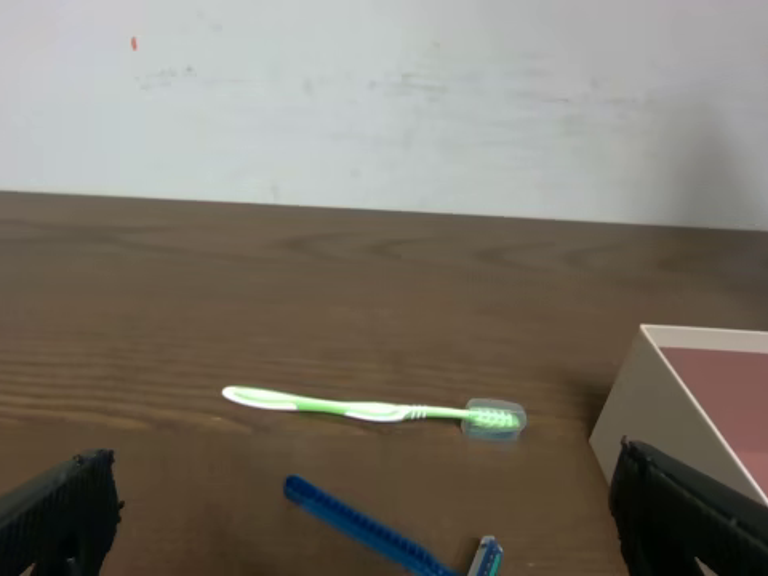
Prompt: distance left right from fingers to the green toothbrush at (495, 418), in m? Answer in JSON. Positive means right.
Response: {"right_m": 0.086}

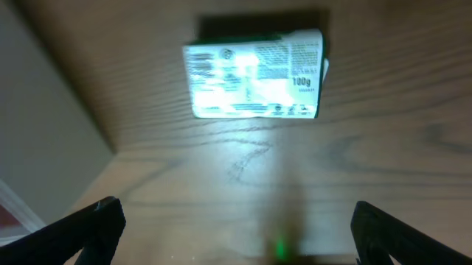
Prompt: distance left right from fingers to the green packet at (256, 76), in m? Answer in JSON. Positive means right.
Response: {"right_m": 0.014}

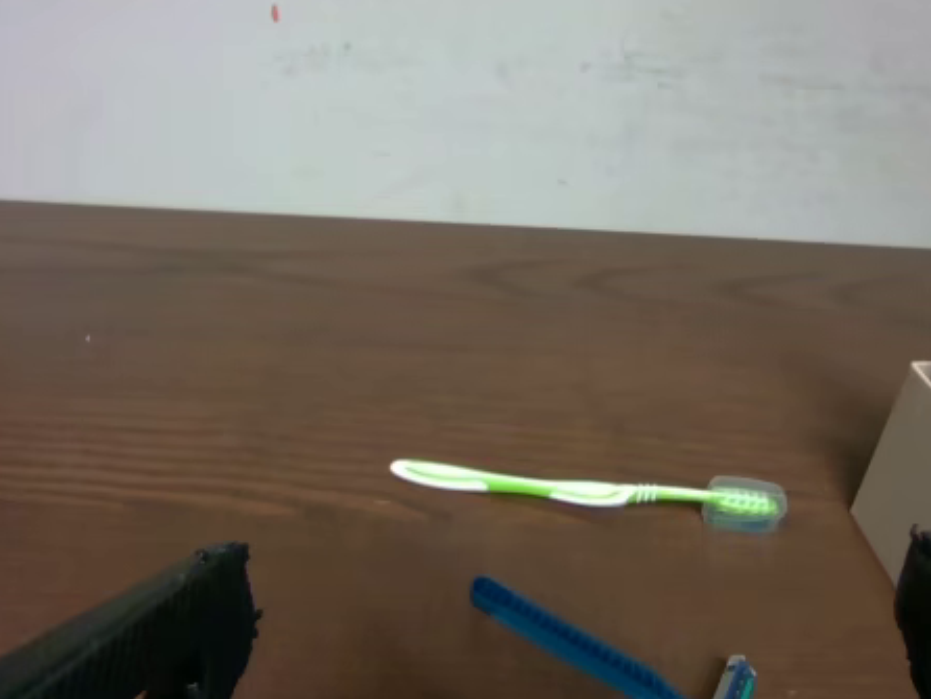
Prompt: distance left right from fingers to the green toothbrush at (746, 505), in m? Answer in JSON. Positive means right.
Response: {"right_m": 0.085}

